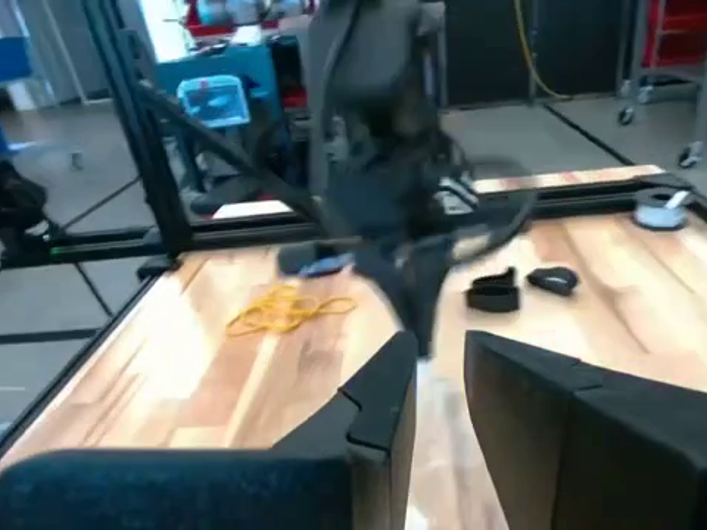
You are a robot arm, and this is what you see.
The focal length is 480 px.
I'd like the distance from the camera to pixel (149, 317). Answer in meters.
Estimated at 0.57 m.

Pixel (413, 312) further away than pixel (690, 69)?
No

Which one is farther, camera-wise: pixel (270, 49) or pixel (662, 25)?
Looks like pixel (662, 25).

